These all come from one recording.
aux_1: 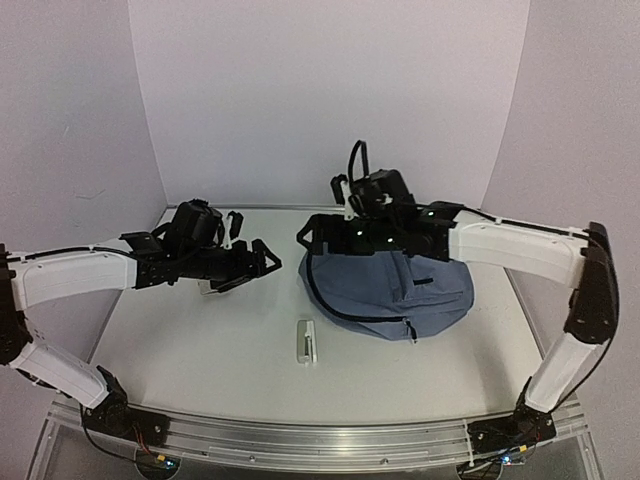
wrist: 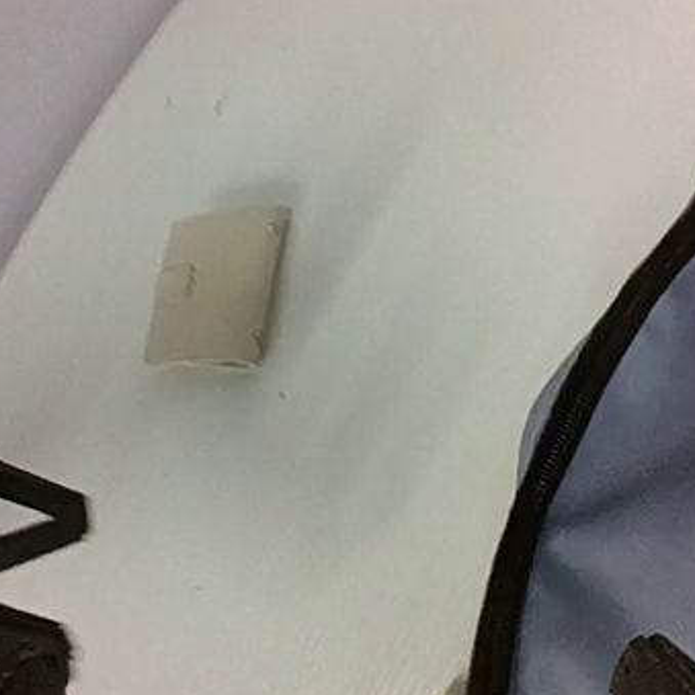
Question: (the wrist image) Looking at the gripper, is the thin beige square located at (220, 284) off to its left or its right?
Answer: left

